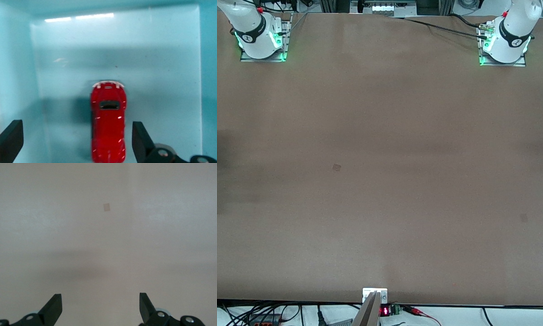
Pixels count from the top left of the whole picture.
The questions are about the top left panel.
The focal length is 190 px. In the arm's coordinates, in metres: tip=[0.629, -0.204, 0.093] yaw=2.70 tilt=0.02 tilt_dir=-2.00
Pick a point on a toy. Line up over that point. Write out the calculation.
Toy: pixel (108, 130)
Going straight down, the gripper lands at: (83, 96)
Error right in the image ≈ 0.029 m
Error up in the image ≈ -0.026 m
Image right, in the arm's axes = (cos(yaw), sin(yaw)) = (cos(2.70), sin(2.70)) = (-0.904, 0.427)
Image up, in the arm's axes = (-sin(yaw), cos(yaw)) = (-0.427, -0.904)
Move = error right · image right + error up · image up = 0.029 · (-0.904, 0.427) + (-0.026) · (-0.427, -0.904) = (-0.015, 0.036) m
New position = tip + move = (0.629, -0.204) + (-0.015, 0.036) = (0.614, -0.168) m
Distance to move = √((-0.015)² + 0.036²) = 0.039 m
Lined up before the move (within 0.02 m)? 0.039 ≥ 0.02, so no
